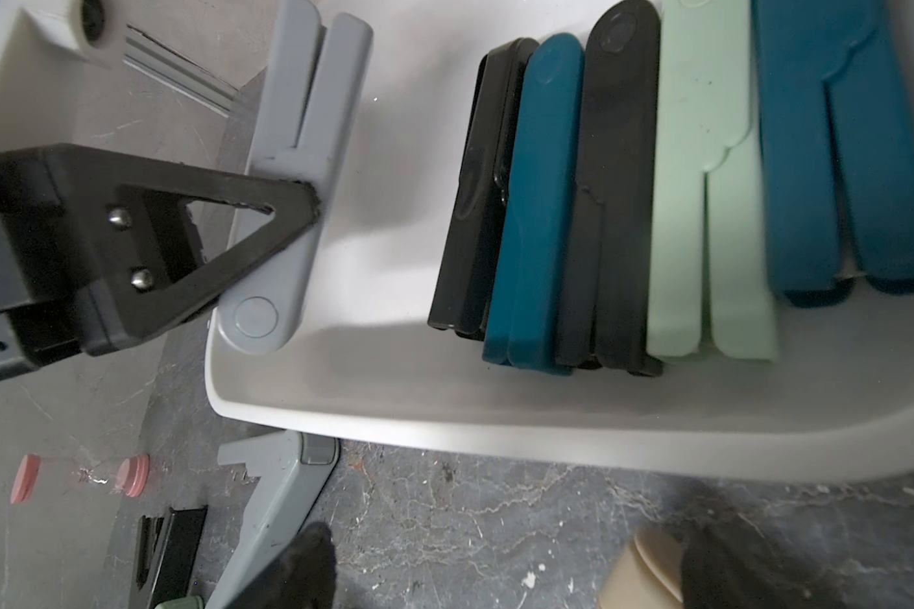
Right or left: which way to slide the gripper toward the beige plier seen at (x=641, y=592)?
A. left B. right
B. right
Lining up with the black plier seen at (x=479, y=189) — what's the left/right and up/down move for the gripper?
A. left 1.7 cm and up 3.9 cm B. left 1.7 cm and down 3.9 cm
A. left 1.7 cm and up 3.9 cm
Operator check: the mint green plier seen at (x=701, y=154) left or right of TCP?
A. left B. right
B. right
Report the dark teal plier seen at (x=537, y=194)'s offset above or below the gripper's aim line in the gripper frame.
A. down 4.1 cm B. up 4.1 cm
B. up 4.1 cm
Along the viewing direction, how far away is the dark teal plier seen at (x=537, y=194)?
A. 61.2 cm B. 111.4 cm C. 18.5 cm D. 33.6 cm
C. 18.5 cm
How far do the fingertips need to slide left or right to match up with the dark teal plier seen at (x=537, y=194)?
right 0.9 cm
Along the direction of approach, how far does the beige plier seen at (x=641, y=592) lie ahead of the tips?
1.5 cm
